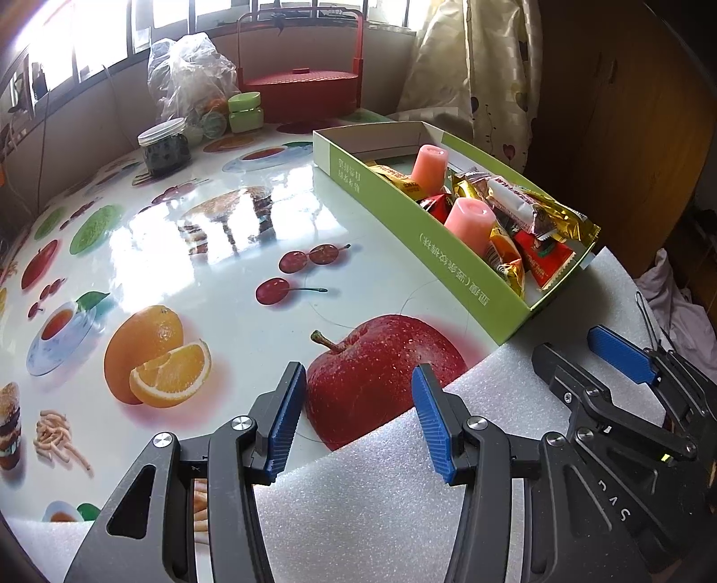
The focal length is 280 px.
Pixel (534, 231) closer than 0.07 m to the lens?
no
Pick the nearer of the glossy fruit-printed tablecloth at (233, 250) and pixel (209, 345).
pixel (209, 345)
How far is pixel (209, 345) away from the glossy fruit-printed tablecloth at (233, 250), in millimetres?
74
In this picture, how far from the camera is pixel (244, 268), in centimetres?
16.6
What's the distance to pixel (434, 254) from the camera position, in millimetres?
163
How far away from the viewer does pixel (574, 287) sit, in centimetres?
16.7
